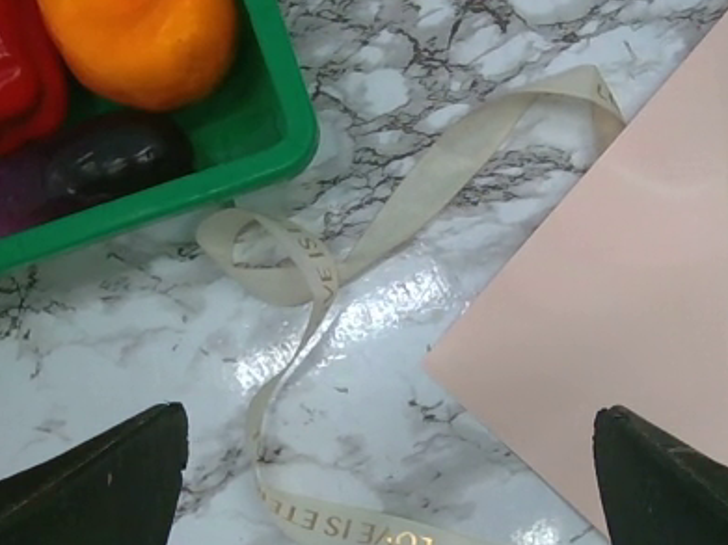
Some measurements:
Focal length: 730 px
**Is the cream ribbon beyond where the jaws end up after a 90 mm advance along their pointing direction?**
no

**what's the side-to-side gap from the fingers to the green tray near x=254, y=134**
left: 69 mm

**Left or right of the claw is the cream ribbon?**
left

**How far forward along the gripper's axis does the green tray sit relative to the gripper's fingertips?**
~204 mm

